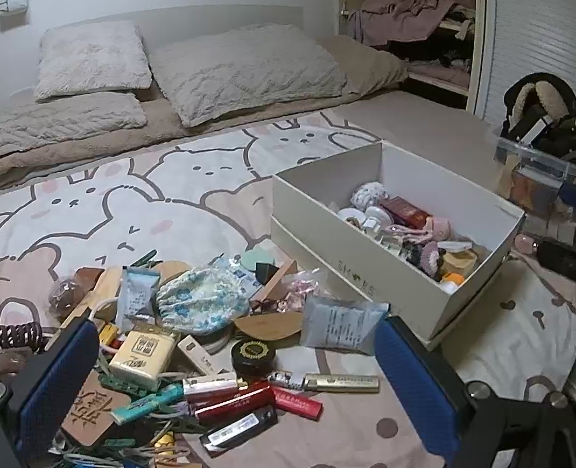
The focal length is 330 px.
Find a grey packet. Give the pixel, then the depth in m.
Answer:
(337, 322), 0.365 m

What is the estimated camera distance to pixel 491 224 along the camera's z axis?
46.8 centimetres

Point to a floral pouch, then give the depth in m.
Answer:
(202, 297), 0.385 m

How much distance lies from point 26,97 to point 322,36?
1.424m

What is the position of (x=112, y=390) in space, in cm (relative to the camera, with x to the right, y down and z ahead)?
(-17.2, 16.3, 27.5)

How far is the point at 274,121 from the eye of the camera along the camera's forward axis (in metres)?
1.003

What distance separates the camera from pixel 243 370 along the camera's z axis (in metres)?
0.332

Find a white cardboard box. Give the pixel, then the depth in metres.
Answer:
(322, 227), 0.421 metres

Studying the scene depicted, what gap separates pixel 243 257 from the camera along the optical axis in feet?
1.617

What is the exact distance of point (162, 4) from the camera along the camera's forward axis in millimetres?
1017

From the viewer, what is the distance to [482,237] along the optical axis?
0.490 metres

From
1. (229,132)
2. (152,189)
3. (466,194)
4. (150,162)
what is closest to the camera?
(466,194)

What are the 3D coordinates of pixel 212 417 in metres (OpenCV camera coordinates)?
(-0.068, 0.183, 0.285)

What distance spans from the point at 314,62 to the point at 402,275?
3.441ft

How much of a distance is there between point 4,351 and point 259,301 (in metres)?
0.321

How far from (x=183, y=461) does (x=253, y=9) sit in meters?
1.573

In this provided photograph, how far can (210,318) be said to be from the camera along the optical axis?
14.59 inches

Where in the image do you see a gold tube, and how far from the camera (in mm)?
(341, 383), 329 mm

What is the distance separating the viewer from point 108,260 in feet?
1.580

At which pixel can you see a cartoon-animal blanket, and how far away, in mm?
(21,233), 512 mm

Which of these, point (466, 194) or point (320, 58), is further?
point (320, 58)

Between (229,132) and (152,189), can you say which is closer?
(152,189)
